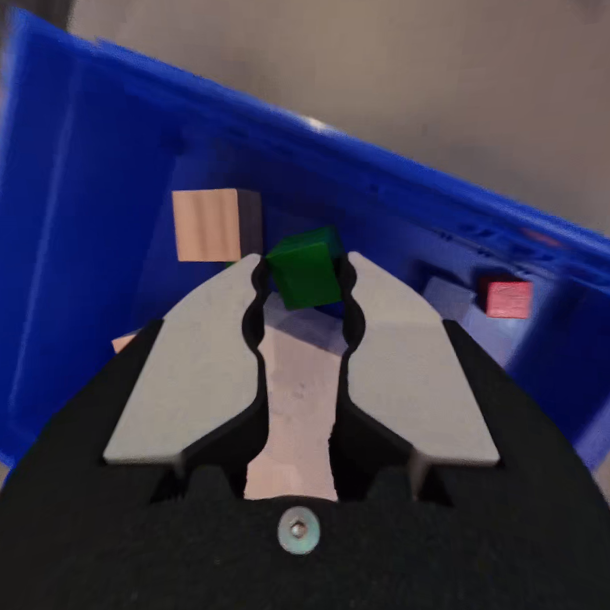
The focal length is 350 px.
Prompt: Check which of point column 329, row 61 and point column 13, row 215 is farther from the camera.
Response: Comparing how far point column 329, row 61 and point column 13, row 215 are from the camera, the farther is point column 329, row 61.

Prompt: distance camera point column 47, row 290
Response: The range from the camera to point column 47, row 290 is 189 mm.

Prompt: Which of these is closer to the viewer: point column 69, row 267 or point column 194, row 433?
Response: Weighing point column 69, row 267 against point column 194, row 433 for camera distance, the nearer is point column 194, row 433.

Prompt: what is distance between point column 69, row 267 and point column 329, row 61
Response: Taking depth into account, point column 69, row 267 and point column 329, row 61 are 188 mm apart.

Prompt: More than 88 mm between the camera and point column 423, row 419?
Response: no

Prompt: how far away is point column 138, row 454 from the camera in this shot
Response: Looking through the camera, point column 138, row 454 is about 64 mm away.

